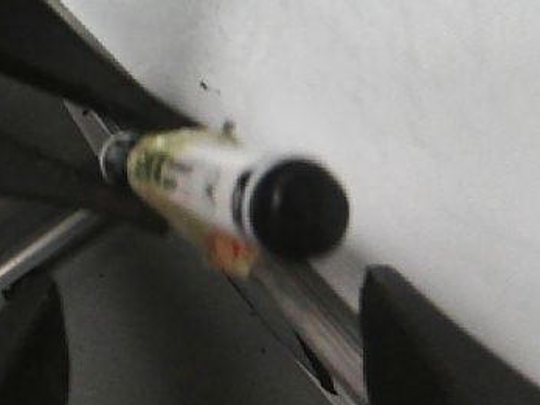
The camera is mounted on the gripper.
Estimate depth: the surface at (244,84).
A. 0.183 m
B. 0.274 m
B
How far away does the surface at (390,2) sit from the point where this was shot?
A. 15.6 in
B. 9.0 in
B
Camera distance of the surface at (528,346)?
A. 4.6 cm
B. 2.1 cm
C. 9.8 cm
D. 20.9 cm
D
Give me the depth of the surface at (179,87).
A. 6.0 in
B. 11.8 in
B
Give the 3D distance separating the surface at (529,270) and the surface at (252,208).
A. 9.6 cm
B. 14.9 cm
A
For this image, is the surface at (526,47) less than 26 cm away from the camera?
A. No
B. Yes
B
